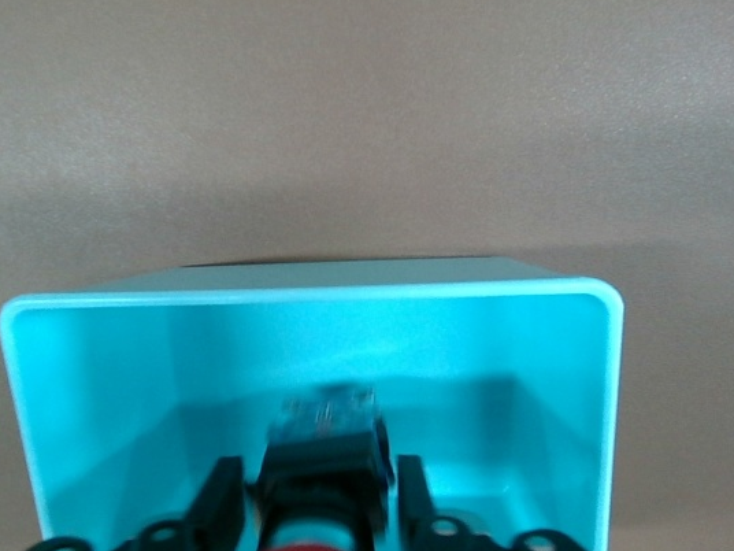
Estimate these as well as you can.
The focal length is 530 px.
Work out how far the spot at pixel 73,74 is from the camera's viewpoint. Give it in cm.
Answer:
The estimated depth of the spot at pixel 73,74 from the camera is 17.9 cm.
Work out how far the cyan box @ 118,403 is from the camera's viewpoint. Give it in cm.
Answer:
The estimated depth of the cyan box @ 118,403 from the camera is 16.4 cm.
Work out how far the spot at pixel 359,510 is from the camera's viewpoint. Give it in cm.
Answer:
The estimated depth of the spot at pixel 359,510 from the camera is 12.2 cm.
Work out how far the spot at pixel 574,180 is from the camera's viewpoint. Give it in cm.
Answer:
The estimated depth of the spot at pixel 574,180 from the camera is 17.9 cm.
